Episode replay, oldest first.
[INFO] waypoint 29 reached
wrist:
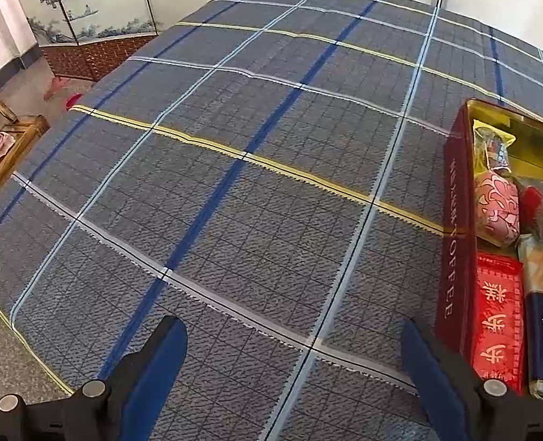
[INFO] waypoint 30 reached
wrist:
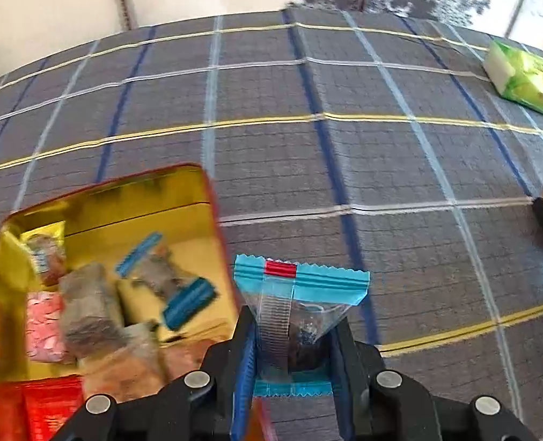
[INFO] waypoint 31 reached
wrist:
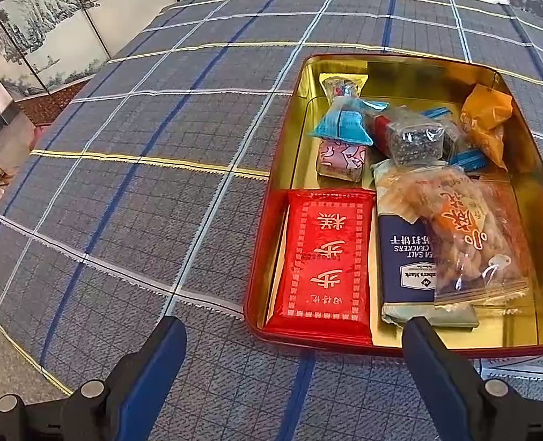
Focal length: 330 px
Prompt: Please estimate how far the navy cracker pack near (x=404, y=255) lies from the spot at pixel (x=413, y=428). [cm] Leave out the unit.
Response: 10.2

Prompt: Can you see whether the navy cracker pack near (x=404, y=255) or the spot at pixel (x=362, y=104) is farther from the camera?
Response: spot at pixel (x=362, y=104)

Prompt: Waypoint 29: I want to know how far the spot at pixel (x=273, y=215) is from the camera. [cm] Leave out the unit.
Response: 22.6

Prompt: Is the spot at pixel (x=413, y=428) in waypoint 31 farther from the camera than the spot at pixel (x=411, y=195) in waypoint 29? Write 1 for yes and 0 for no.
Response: 0

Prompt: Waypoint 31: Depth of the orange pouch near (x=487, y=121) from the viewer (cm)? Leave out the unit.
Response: 20.4

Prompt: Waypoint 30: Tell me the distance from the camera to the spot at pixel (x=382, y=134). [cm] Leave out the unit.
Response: 30.0

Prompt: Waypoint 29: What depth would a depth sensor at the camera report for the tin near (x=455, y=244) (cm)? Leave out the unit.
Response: 17.8

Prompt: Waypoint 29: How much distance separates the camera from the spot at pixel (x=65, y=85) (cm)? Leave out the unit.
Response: 157.2

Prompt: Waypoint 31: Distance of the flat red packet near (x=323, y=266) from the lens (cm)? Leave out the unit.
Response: 19.3

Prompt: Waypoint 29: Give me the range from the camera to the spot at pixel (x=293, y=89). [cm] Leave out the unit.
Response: 30.7

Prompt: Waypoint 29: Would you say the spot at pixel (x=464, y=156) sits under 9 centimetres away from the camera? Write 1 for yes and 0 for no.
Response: 0

